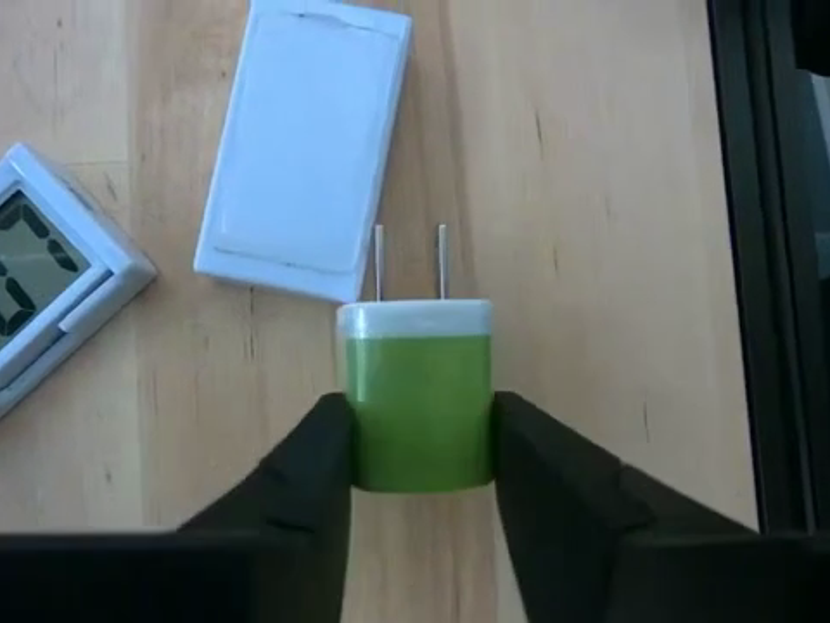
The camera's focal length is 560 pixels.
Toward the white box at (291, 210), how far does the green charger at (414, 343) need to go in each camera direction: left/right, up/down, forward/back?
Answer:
Left by 2.3cm, up by 2.6cm, forward by 1.1cm
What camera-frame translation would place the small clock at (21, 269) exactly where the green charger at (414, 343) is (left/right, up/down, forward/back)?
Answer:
Right by 7.7cm, down by 1.4cm, back by 1.2cm
